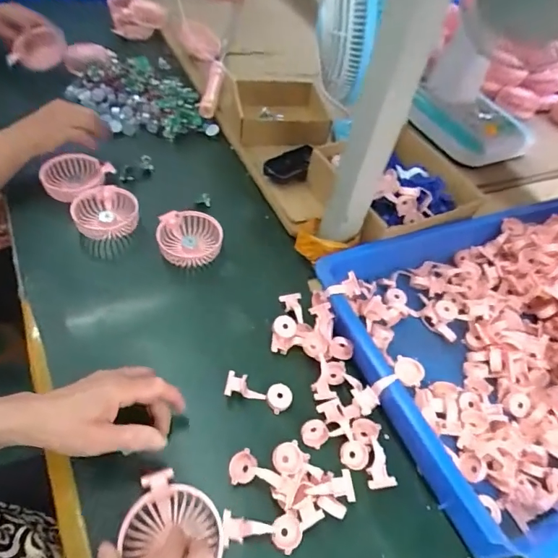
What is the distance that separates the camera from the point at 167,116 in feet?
2.590

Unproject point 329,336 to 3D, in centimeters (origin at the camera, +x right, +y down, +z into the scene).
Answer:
(6.2, 7.0, 53.0)

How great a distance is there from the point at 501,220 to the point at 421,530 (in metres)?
0.448

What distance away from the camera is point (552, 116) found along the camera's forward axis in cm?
98.1

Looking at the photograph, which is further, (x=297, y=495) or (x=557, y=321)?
(x=557, y=321)

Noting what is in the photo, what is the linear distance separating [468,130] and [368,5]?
0.337 m

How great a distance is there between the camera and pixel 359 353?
50.7cm

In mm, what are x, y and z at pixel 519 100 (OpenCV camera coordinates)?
(536, -397, 971)

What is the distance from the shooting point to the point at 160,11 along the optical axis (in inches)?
39.14

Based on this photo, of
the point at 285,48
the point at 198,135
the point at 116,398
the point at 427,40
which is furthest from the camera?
the point at 285,48

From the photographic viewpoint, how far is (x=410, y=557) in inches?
16.64

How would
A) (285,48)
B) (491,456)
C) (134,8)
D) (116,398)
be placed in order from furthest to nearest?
(285,48)
(134,8)
(491,456)
(116,398)

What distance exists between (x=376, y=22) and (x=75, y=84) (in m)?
0.576

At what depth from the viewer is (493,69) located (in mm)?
910

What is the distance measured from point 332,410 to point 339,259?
0.612 feet

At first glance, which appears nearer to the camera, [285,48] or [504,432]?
[504,432]

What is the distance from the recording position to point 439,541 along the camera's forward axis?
1.417ft

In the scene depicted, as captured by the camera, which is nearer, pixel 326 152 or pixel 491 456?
pixel 491 456

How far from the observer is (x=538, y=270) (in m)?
0.585

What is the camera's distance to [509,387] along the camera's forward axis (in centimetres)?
52.6

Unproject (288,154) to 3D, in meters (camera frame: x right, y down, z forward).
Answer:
(0.016, -0.216, 0.756)

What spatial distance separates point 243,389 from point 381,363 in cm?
16.1

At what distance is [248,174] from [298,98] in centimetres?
23.7
